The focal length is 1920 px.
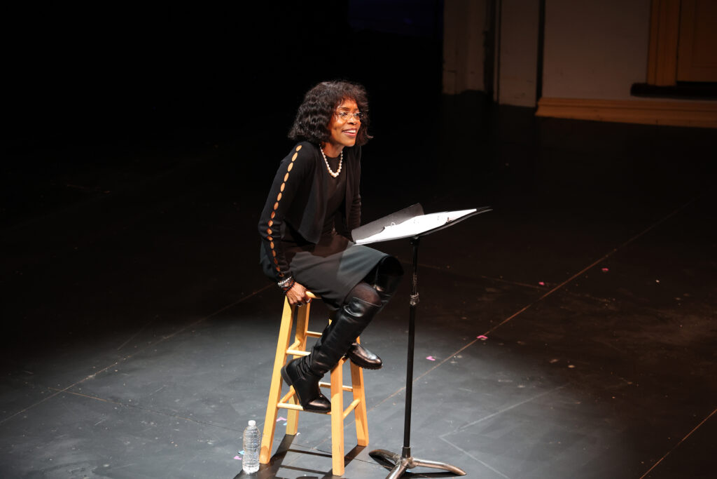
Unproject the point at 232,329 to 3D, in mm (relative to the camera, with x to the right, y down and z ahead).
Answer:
(-643, 460, 9750)

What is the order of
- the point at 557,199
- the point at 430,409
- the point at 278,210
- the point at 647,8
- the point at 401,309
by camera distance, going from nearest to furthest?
the point at 278,210, the point at 430,409, the point at 401,309, the point at 557,199, the point at 647,8

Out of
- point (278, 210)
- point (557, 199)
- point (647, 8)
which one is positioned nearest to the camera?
point (278, 210)

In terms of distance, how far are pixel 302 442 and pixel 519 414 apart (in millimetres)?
1010

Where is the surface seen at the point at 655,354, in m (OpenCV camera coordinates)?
(1.42, 0.55, 9.16)

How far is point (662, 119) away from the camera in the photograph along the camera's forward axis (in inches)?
719

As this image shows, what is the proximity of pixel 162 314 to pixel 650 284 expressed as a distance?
9.14ft

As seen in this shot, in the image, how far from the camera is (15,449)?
24.8 ft

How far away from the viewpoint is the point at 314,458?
24.4 ft

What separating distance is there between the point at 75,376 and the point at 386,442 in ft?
5.97

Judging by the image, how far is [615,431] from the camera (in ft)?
25.6

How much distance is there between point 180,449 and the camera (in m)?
7.54

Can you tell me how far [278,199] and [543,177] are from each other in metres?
8.35

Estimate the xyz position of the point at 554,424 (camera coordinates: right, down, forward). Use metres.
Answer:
(0.81, 0.77, 7.93)

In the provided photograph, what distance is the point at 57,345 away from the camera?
9430 millimetres

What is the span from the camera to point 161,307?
33.8ft

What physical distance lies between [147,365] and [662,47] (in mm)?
10228

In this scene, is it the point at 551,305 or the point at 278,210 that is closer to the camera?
the point at 278,210

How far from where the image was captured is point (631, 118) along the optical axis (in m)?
18.5

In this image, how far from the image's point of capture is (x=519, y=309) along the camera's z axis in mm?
10211

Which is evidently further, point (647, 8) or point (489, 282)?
point (647, 8)

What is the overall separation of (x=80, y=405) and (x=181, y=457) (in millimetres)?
999

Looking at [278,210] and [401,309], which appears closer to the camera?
[278,210]
